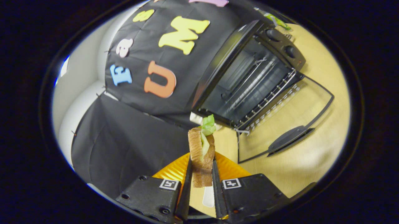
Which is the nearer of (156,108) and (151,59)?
(151,59)

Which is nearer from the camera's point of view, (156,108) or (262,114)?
(262,114)

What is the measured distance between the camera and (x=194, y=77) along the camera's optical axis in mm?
605

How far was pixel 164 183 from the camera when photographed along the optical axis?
0.06 m

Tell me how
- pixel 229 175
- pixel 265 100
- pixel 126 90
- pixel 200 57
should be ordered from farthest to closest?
pixel 126 90, pixel 200 57, pixel 265 100, pixel 229 175

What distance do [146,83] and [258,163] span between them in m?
0.90

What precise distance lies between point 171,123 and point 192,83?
0.49 metres

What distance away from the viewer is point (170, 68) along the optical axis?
59.3 centimetres

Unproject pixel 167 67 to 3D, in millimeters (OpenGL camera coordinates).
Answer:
(-231, 378, -589)

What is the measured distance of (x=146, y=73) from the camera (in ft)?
2.13

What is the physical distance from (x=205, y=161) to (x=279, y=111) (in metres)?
0.25

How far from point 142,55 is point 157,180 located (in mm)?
883

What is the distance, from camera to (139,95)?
31.33 inches

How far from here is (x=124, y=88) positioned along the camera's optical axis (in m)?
0.79

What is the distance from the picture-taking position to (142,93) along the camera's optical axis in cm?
77.9

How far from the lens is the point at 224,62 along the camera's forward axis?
0.14 metres

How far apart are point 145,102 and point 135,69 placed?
359 millimetres

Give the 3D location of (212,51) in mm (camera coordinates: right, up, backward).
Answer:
(58, 424, -468)

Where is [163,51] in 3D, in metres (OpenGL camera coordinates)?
(-0.261, 0.503, -0.513)

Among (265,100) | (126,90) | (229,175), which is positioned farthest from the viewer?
(126,90)

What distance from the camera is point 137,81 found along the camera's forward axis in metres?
0.71

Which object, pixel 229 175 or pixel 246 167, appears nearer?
pixel 229 175

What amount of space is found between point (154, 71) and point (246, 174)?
0.81 meters
